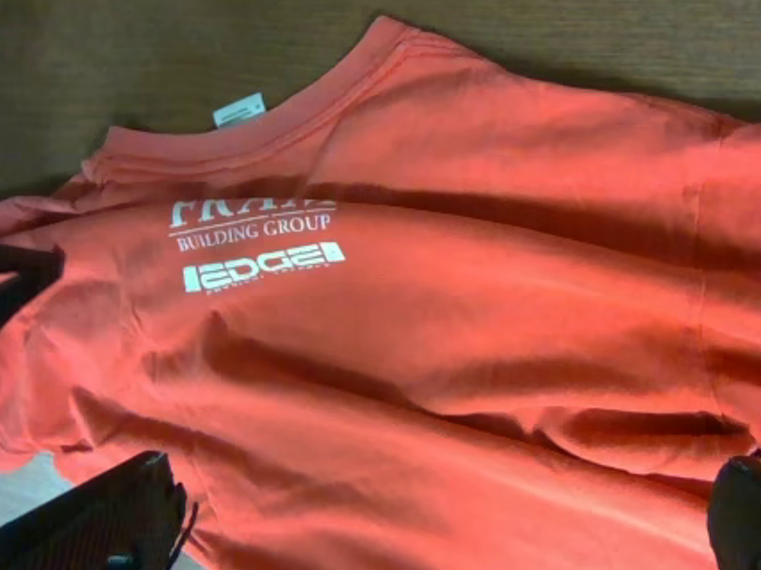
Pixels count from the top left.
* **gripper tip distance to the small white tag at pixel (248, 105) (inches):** 11
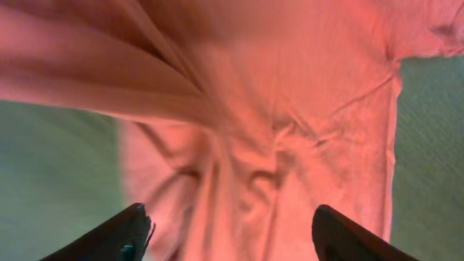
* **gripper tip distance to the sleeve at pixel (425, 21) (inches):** 12
